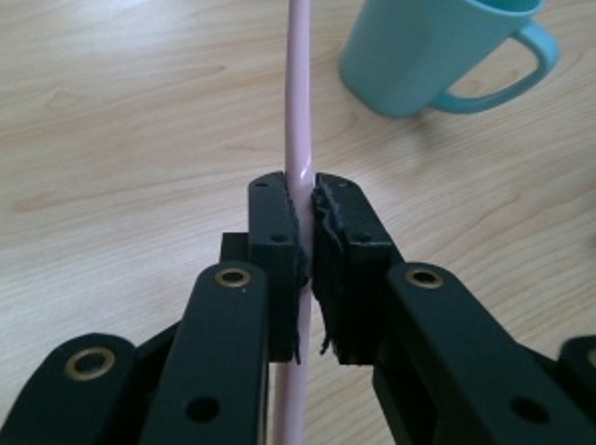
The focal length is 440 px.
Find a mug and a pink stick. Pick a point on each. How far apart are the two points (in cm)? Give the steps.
Mug: at (444, 11), depth ≈ 22.9 cm
Pink stick: at (289, 377), depth ≈ 9.6 cm
Offset across the image ≈ 16.8 cm
Depth offset = 22.9 - 9.6 = 13.3 cm
Distance = sqrt(offset across the image^2 + depth offset^2) = sqrt(16.8^2 + 13.3^2) = 21.4 cm
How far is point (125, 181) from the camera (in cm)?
23.4
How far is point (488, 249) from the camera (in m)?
0.28
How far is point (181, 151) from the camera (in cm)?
25.1
